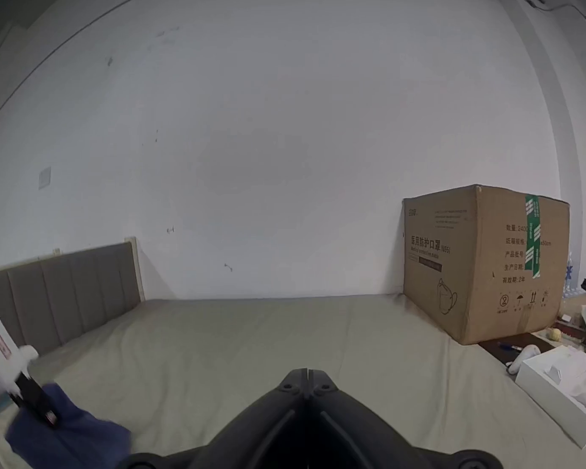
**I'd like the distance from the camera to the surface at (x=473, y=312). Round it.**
~23 in.

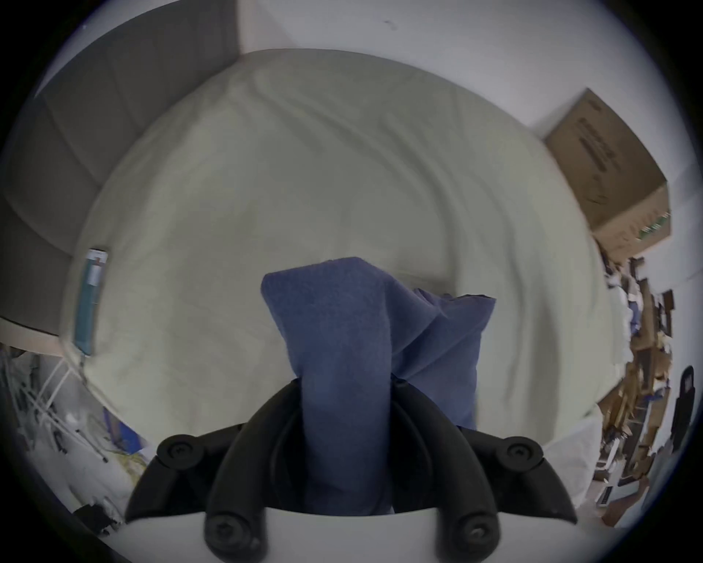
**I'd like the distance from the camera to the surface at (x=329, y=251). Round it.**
~9 in.

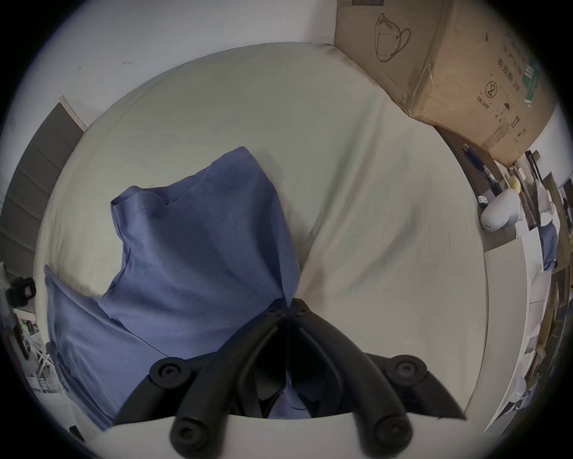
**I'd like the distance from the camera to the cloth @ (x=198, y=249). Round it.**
~5 in.

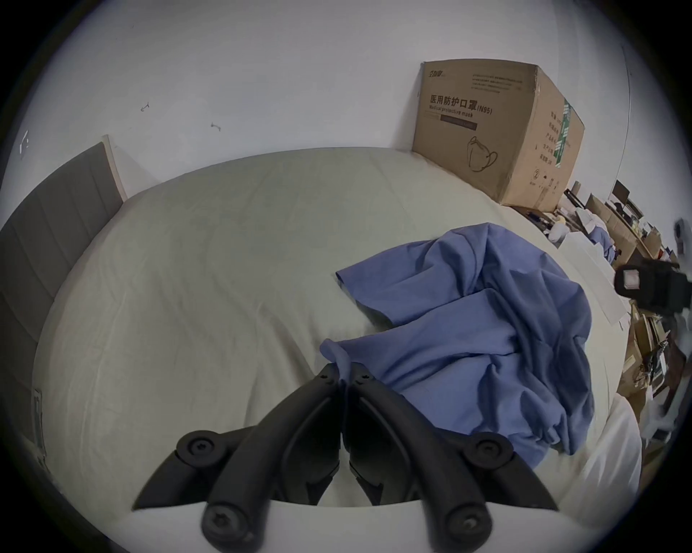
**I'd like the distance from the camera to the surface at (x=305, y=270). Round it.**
~10 in.

